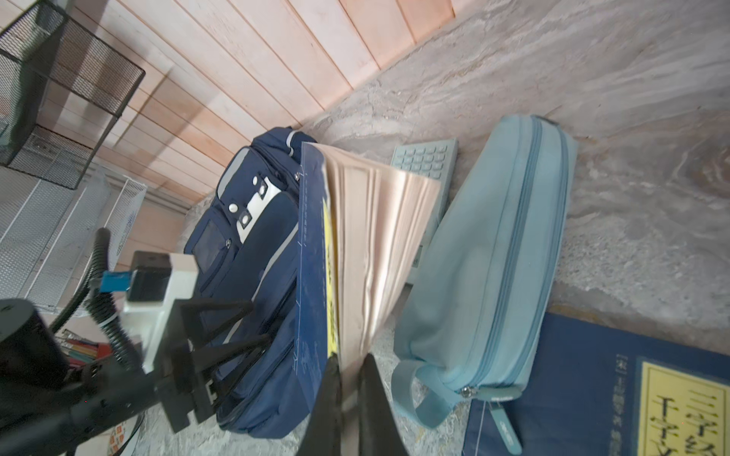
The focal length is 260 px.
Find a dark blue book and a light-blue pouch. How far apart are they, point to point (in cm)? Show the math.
Dark blue book: pixel (624, 393), depth ≈ 15.7 cm
Light-blue pouch: pixel (467, 330), depth ≈ 17.7 cm
Offset in the image plane ≈ 9.1 cm
Depth offset = 17.7 - 15.7 = 2.0 cm
Total distance = sqrt(offset in the image plane^2 + depth offset^2) = sqrt(9.1^2 + 2.0^2) = 9.3 cm
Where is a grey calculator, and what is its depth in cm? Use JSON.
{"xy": [427, 159], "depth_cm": 29.8}
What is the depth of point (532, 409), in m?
0.181
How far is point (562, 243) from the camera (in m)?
0.210
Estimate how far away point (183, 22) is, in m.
0.432
